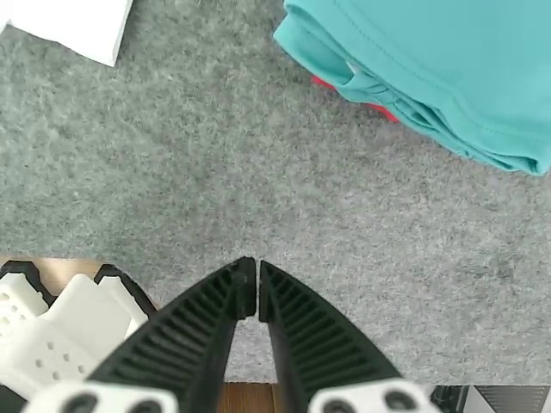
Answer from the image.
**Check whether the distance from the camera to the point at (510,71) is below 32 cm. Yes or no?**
Yes

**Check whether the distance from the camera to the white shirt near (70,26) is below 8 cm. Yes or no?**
No

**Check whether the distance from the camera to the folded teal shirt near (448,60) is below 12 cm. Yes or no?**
No

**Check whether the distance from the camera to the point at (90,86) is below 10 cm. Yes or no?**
No

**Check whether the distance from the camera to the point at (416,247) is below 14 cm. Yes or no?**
No

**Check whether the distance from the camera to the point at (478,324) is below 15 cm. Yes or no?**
No

